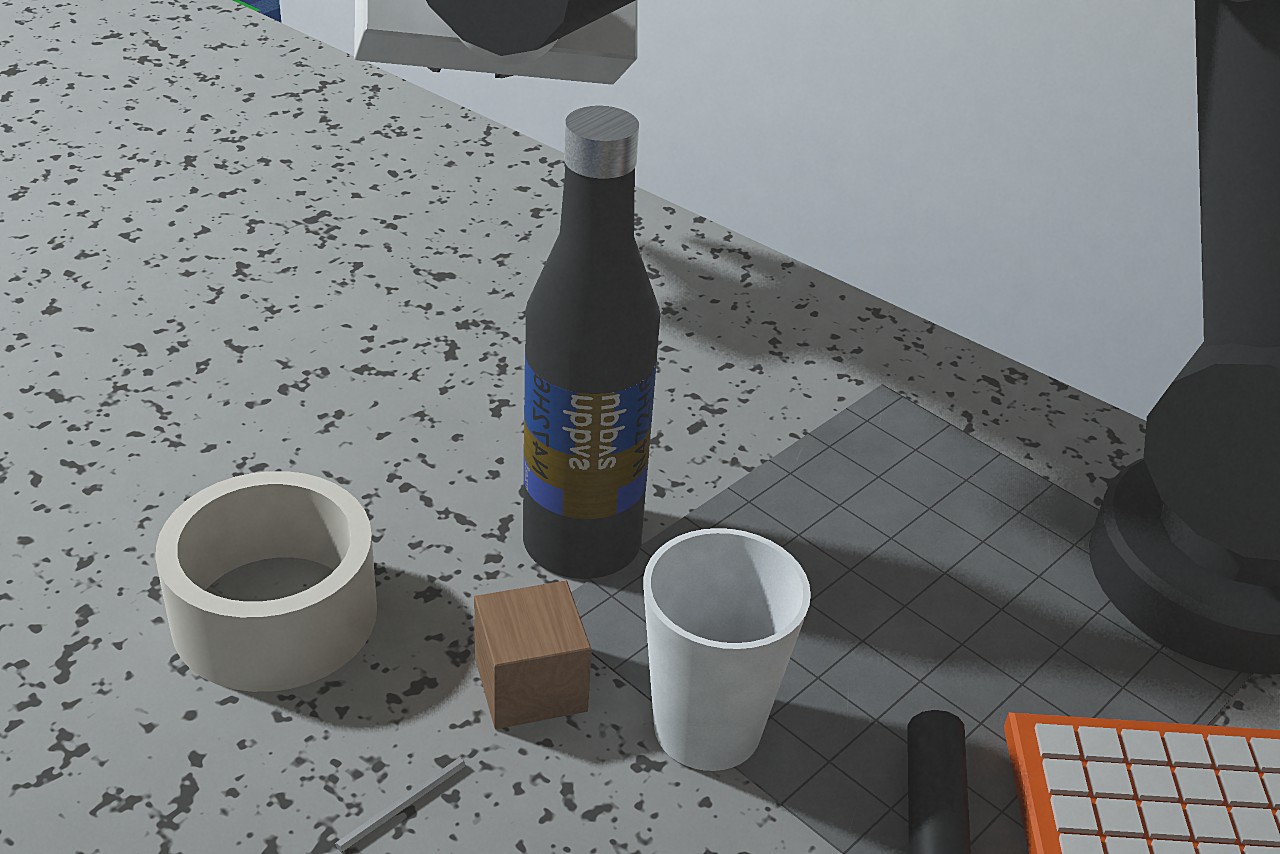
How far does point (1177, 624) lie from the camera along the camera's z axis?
27.36 inches

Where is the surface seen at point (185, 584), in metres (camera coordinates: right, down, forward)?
(-0.197, 0.068, 0.640)

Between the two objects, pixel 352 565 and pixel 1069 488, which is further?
pixel 1069 488

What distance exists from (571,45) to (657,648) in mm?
355

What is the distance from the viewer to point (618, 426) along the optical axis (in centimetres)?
66.5

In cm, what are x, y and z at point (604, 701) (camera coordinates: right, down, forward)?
(-1.6, 12.4, 66.6)

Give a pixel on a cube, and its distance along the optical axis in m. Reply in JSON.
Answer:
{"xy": [532, 654], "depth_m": 0.628}

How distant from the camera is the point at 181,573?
645 mm

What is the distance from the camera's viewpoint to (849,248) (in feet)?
4.02

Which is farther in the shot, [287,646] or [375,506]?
[375,506]

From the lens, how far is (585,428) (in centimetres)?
66.2

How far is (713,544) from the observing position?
626mm

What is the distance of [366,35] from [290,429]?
0.696ft

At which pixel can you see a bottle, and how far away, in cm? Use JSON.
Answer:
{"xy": [590, 363], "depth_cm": 63.9}

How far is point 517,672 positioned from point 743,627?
0.10m

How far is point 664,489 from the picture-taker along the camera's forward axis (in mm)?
779

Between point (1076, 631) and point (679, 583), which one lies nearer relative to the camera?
point (679, 583)

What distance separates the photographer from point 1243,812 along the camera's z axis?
61.6 centimetres

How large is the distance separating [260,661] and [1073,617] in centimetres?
38.5
